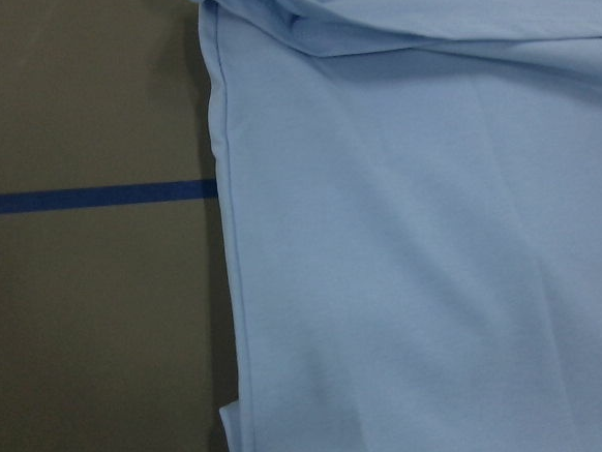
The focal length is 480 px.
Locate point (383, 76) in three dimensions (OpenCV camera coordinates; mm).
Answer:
(46, -84, 268)

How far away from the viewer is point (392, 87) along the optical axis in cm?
26.6

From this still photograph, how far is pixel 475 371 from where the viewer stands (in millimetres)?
214

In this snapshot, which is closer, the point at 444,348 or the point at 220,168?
the point at 444,348

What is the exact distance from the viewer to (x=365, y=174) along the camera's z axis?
0.242 meters

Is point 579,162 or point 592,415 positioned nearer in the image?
point 592,415

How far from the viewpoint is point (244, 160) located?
240 millimetres

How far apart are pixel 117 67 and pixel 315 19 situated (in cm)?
11.2

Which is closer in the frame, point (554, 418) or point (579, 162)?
point (554, 418)

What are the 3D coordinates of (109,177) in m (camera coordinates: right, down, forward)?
(-0.092, -0.023, 0.231)

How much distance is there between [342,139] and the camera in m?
0.248

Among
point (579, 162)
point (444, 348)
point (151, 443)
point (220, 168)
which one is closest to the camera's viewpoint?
point (151, 443)

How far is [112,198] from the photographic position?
0.746 feet

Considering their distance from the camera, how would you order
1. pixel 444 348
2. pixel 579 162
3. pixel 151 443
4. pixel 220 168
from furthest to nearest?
pixel 579 162 → pixel 220 168 → pixel 444 348 → pixel 151 443

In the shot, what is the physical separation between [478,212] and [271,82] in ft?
0.416

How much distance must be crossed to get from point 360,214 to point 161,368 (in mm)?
114

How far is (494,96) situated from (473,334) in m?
0.137

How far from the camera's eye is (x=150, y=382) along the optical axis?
0.201 meters

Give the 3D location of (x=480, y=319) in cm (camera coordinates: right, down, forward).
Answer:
(8.2, 4.3, 22.1)

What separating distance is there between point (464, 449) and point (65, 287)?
18.5cm

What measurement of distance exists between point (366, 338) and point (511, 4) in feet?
0.758

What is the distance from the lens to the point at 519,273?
0.230 meters

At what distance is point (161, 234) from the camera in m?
0.224
